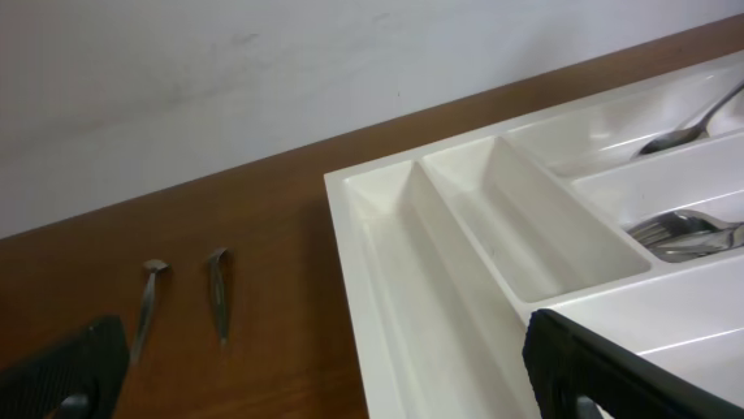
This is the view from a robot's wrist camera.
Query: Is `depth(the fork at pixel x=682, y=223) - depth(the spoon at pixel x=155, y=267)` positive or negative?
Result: Negative.
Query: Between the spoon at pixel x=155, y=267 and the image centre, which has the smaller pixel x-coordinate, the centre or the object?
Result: The object.
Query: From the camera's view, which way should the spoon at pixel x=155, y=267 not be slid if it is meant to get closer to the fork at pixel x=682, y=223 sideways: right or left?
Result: Left.
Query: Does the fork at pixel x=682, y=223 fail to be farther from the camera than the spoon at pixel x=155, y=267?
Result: Yes.
